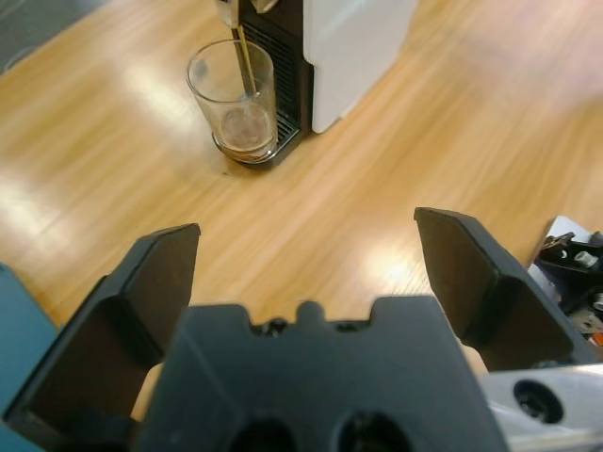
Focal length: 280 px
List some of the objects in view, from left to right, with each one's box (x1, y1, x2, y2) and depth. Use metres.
1. black mechanical part: [4, 224, 200, 451]; 0.062 m
2. black mechanical part: [135, 297, 508, 452]; 0.045 m
3. clear drinking glass: [187, 40, 277, 163]; 0.280 m
4. white black coffee machine: [216, 0, 416, 168]; 0.243 m
5. black mechanical part: [237, 0, 314, 170]; 0.226 m
6. black mechanical part: [415, 208, 596, 371]; 0.076 m
7. black mechanical part: [513, 379, 563, 424]; 0.048 m
8. black mechanical part: [535, 233, 603, 322]; 0.261 m

